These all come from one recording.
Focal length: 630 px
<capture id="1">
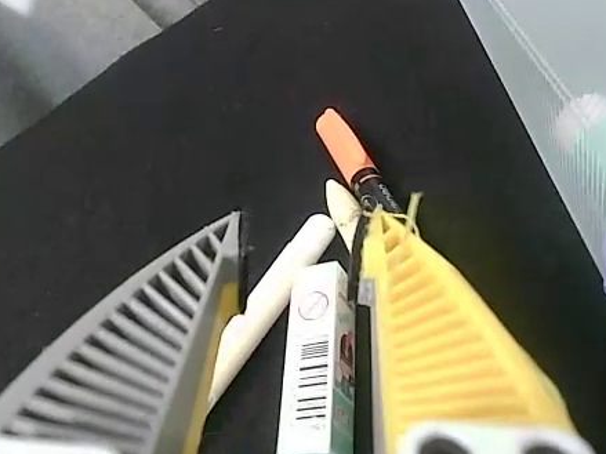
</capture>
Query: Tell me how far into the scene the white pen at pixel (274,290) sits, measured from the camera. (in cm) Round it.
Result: 21 cm
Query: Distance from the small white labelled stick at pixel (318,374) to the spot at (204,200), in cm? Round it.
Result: 12 cm
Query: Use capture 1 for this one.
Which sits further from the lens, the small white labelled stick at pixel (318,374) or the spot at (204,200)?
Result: the spot at (204,200)
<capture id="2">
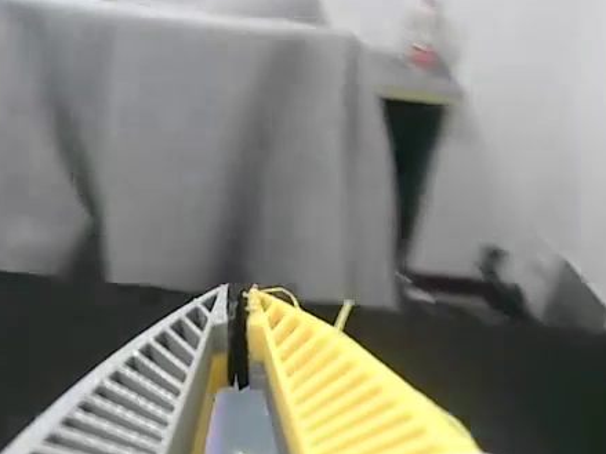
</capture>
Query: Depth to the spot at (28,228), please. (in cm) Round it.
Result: 69 cm
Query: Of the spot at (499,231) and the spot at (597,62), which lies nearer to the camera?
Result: the spot at (597,62)
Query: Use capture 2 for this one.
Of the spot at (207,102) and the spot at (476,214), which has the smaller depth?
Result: the spot at (207,102)
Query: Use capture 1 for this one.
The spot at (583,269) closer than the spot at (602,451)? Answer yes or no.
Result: no
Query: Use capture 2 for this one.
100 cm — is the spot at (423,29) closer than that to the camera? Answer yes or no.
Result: no
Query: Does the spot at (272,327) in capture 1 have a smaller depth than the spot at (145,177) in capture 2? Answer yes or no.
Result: yes
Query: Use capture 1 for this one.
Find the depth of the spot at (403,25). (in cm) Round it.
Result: 30 cm
